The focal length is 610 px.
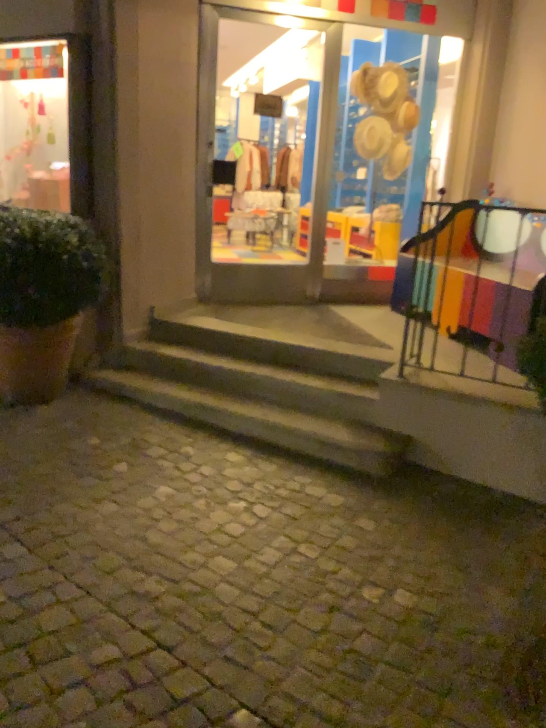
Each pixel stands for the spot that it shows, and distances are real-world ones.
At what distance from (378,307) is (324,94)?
169 cm

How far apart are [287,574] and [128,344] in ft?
7.20

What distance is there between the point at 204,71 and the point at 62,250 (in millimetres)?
1977

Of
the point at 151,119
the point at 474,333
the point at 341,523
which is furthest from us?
the point at 151,119

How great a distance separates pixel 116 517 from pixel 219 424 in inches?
37.5

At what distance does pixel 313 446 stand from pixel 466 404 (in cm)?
76

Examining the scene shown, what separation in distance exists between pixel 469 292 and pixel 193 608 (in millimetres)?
2591

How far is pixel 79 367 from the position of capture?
3.72 meters

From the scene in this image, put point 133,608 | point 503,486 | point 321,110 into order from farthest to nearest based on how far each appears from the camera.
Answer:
point 321,110, point 503,486, point 133,608

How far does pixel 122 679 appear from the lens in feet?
5.40

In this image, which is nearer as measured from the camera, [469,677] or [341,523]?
[469,677]

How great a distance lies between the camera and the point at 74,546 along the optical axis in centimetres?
219

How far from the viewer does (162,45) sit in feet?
12.0

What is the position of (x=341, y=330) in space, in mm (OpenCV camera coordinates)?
(461, -173, 4047)

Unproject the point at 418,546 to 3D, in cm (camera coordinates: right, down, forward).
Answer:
(57, 74, 238)

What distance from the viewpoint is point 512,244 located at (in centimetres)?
407

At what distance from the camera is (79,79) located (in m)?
3.47

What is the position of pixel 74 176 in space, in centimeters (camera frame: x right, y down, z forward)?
(-117, -106, 361)

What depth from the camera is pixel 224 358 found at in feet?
12.2

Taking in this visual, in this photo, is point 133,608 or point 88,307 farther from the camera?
point 88,307

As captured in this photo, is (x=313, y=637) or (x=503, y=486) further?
(x=503, y=486)

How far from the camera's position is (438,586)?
2.16 metres

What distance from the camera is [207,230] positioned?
15.3 feet
